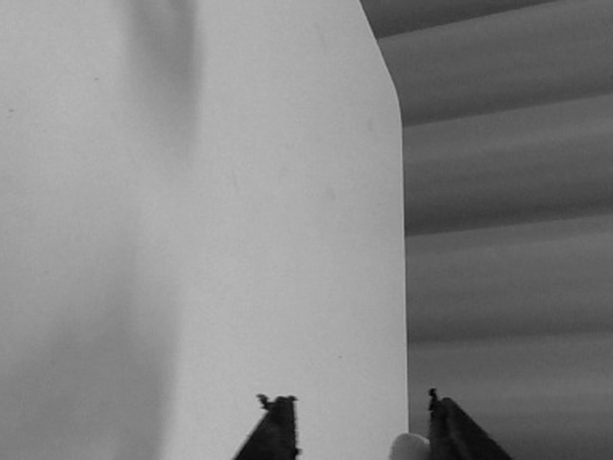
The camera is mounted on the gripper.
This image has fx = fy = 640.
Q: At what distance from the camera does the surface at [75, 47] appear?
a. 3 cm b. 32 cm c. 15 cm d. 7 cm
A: c
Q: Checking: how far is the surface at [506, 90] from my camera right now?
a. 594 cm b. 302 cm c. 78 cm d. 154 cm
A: c
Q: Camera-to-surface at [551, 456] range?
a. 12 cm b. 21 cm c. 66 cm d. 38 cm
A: c
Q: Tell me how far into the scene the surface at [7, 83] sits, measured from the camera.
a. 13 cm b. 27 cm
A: a
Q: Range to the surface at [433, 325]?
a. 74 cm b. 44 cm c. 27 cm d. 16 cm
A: a
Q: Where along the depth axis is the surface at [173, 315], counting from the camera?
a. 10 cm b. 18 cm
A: b
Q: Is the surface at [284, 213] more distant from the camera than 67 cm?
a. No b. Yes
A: a
